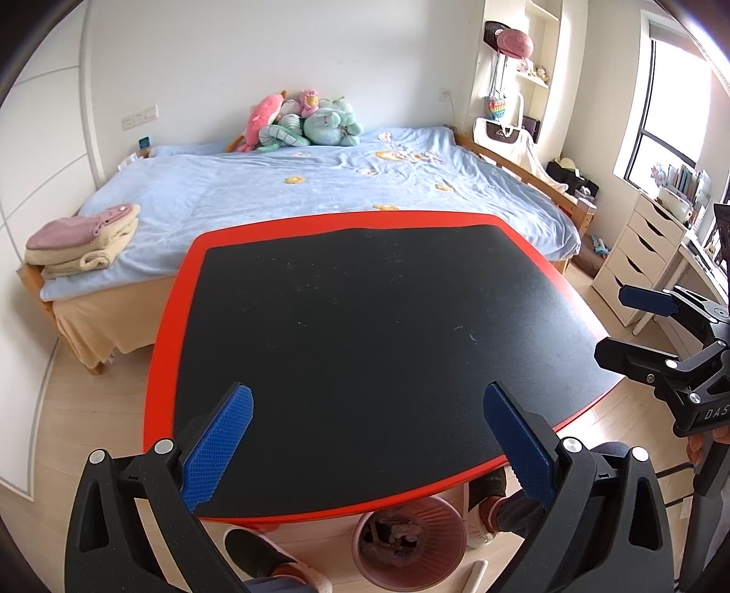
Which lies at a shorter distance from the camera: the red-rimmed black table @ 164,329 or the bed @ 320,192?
Of the bed @ 320,192 and the red-rimmed black table @ 164,329, the one nearer the lens is the red-rimmed black table.
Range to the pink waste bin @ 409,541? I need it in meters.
The pink waste bin @ 409,541 lies at roughly 0.494 meters from the camera.
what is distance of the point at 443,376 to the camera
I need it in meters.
From where the picture was taken, the point at 443,376 is about 0.318 meters away.
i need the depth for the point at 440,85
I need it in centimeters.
Relative to the camera, the point at 440,85 sits at a depth of 126.7 centimeters.
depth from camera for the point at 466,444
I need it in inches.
The camera sees the point at 466,444 at a depth of 10.2 inches.
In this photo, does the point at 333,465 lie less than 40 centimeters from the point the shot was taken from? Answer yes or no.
Yes.
